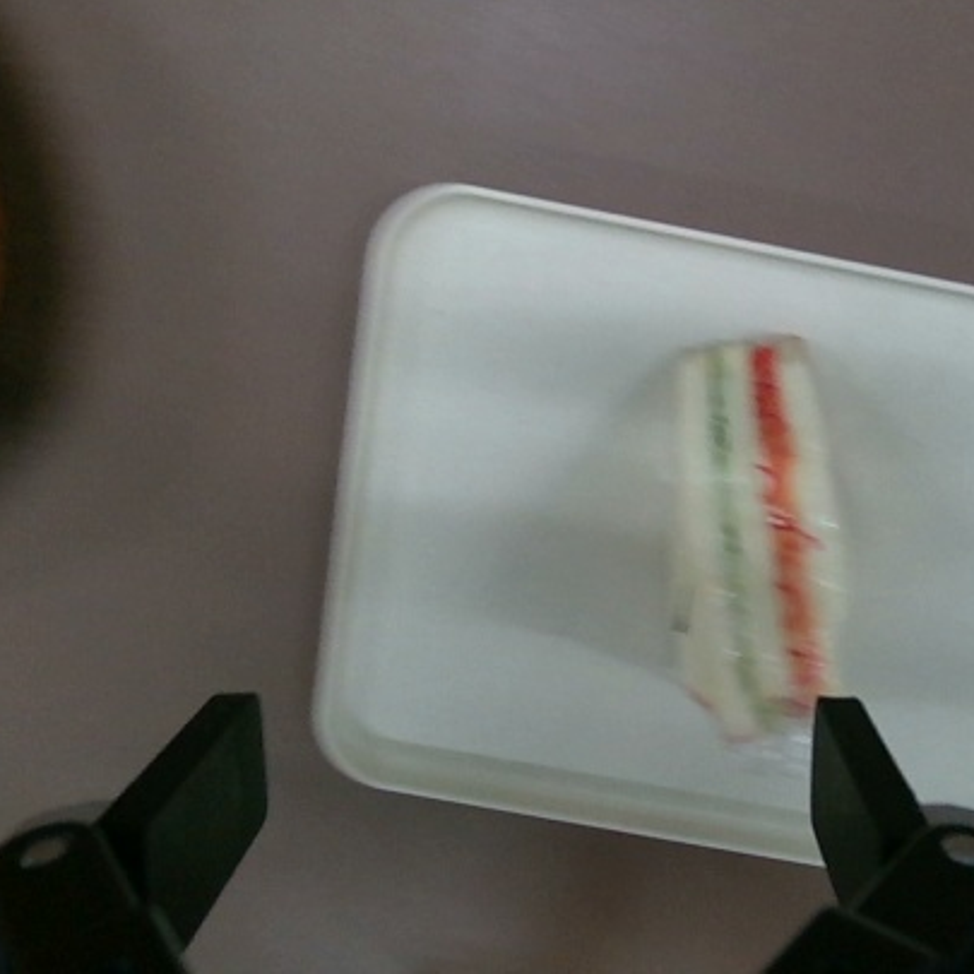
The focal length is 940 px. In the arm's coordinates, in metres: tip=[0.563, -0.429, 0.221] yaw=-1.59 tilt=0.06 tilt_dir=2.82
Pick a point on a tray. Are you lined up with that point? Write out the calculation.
Tray: pixel (559, 400)
Where the gripper would land: (591, 416)
Error right in the image ≈ -0.013 m
Error up in the image ≈ 0.007 m
Image right, in the arm's axes = (cos(yaw), sin(yaw)) = (cos(-1.59), sin(-1.59)) = (-0.019, -1.000)
Image up, in the arm's axes = (-sin(yaw), cos(yaw)) = (1.000, -0.019)
Move = error right × image right + error up × image up = -0.013 × (-0.019, -1.000) + 0.007 × (1.000, -0.019) = (0.007, 0.013) m
New position = tip + move = (0.563, -0.429) + (0.007, 0.013) = (0.570, -0.416) m
Length of the move = √(0.007² + 0.013²) = 0.015 m
Lined up (within 0.02 m)? 0.015 < 0.02, so yes
